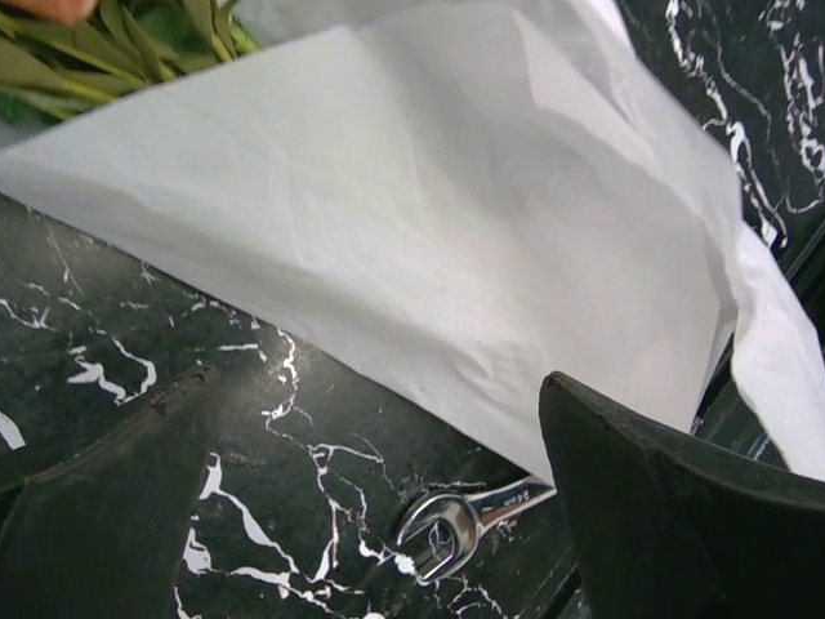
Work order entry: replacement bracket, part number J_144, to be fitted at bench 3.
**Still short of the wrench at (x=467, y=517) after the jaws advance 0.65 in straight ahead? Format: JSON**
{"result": true}

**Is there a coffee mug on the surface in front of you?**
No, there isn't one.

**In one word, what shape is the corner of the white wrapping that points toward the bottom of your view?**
Pointed

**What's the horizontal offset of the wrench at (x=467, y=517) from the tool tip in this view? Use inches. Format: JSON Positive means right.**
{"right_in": 1.9}

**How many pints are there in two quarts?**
There are four pints in two quarts.

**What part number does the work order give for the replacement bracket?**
J_144

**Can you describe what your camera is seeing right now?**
A large sheet of white wrapping lies over a black surface with white marble veins, with green leaves at the top left and the end of a shiny metal wrench sticking out below.

